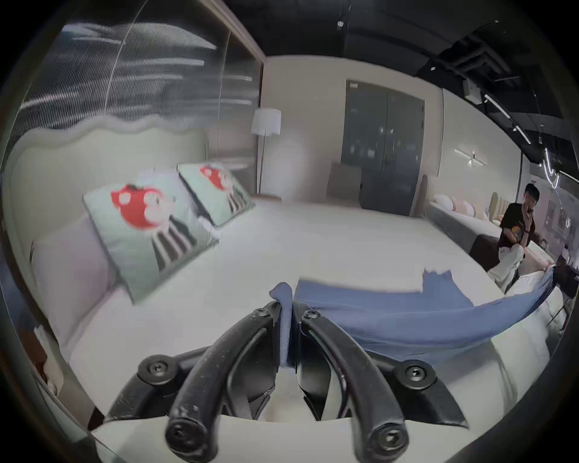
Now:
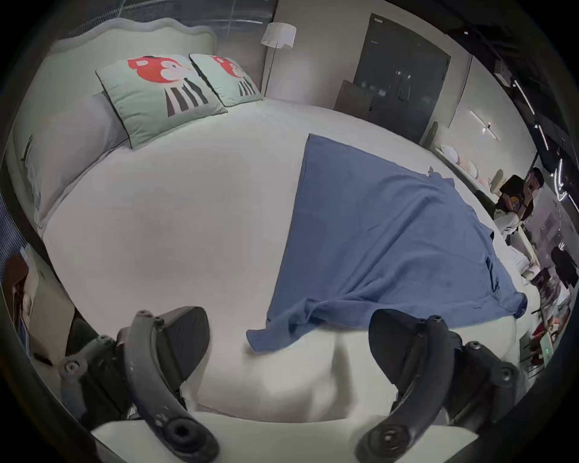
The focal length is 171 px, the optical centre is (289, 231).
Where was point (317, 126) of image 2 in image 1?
[305, 257]
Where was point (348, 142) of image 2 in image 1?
[335, 280]
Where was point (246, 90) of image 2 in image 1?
[237, 203]
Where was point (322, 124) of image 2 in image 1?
[311, 250]
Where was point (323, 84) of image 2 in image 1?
[314, 165]
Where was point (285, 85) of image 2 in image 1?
[279, 170]
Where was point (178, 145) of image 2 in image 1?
[174, 313]
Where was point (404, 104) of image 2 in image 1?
[392, 166]
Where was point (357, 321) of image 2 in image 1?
out of view
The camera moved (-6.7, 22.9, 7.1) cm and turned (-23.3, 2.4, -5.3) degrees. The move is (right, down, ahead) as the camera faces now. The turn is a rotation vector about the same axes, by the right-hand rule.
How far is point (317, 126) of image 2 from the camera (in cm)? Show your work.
Same point in image 1: (305, 257)
Lens distortion: too large to triangulate
Estimated depth ≈ 54.3 cm
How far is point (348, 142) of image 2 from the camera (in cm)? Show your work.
Same point in image 1: (335, 280)
Lens distortion: too large to triangulate
Estimated depth ≈ 46.8 cm
